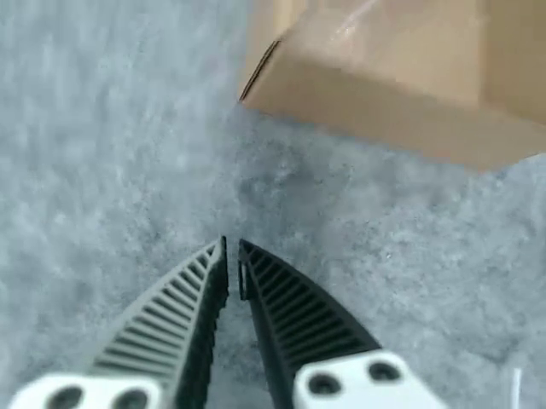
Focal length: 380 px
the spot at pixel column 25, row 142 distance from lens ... 14.4 cm
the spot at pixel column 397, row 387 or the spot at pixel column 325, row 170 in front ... the spot at pixel column 397, row 387
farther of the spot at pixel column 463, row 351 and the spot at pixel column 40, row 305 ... the spot at pixel column 463, row 351
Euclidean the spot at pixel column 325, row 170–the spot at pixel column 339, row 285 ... 5.2 cm
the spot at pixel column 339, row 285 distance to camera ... 16.8 cm
